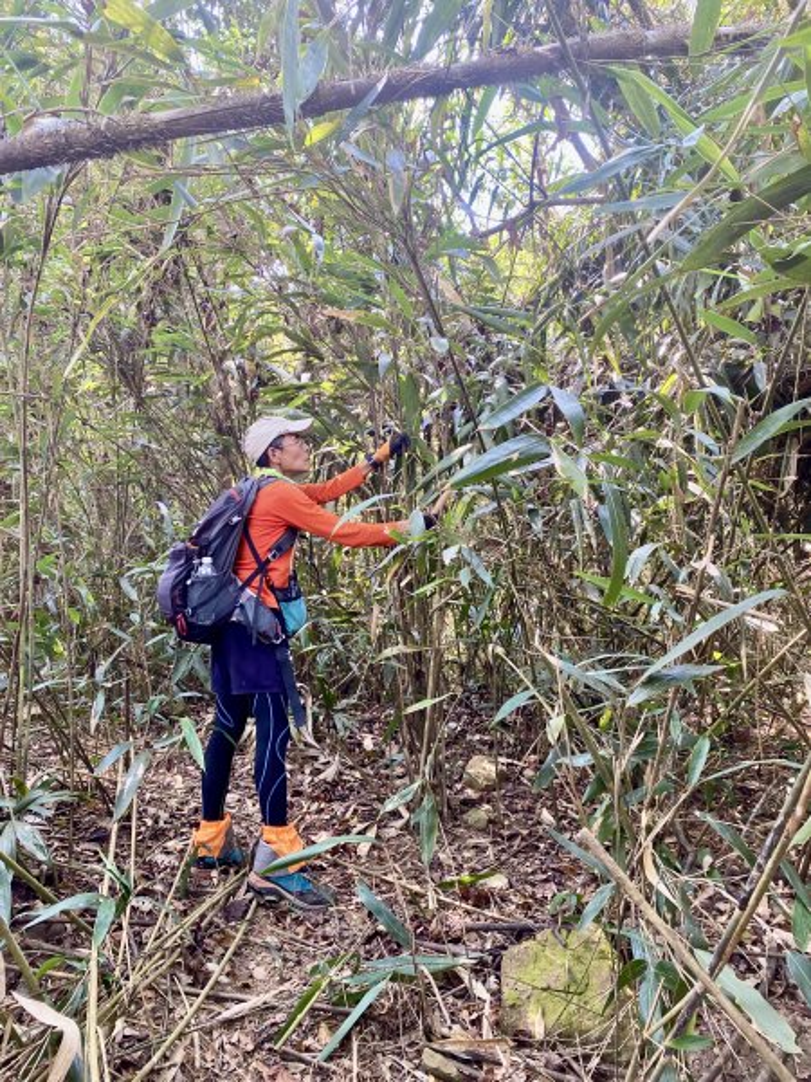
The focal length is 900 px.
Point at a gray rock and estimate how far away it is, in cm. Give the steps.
Position in the image: (561, 987)
Opposite edges: (501, 976), (626, 999)
Size in pixels = sqrt((626 - 501)**2 + (999 - 976)**2) = 127 px
Actual size ~ 33.0 cm
Distance from the camera = focal length * actual size / size in pixels = 900 * 33.0 / 127 = 233.9 cm
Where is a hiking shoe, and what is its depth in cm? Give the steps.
Position in the image: (291, 891)
Opposite edges: (247, 882), (334, 900)
Size in pixels = sqrt((334 - 247)**2 + (900 - 882)**2) = 89 px
Actual size ~ 28.5 cm
Distance from the camera = focal length * actual size / size in pixels = 900 * 28.5 / 89 = 288.2 cm
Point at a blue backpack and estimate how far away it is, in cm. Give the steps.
Position in the image: (211, 567)
Opposite edges: (179, 637), (262, 478)
Size in pixels = sqrt((262 - 179)**2 + (637 - 478)**2) = 179 px
Actual size ~ 60.4 cm
Distance from the camera = focal length * actual size / size in pixels = 900 * 60.4 / 179 = 303.7 cm
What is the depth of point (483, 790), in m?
3.355
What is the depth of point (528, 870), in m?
2.959
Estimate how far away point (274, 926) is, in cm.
283.1
